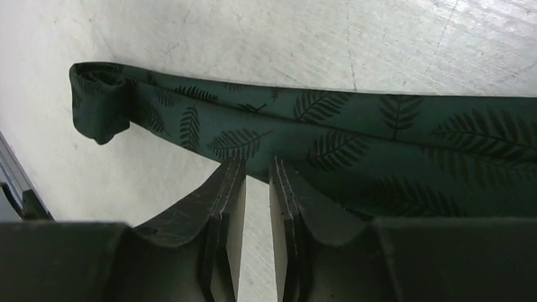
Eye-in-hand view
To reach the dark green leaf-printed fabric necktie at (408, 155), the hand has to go right.
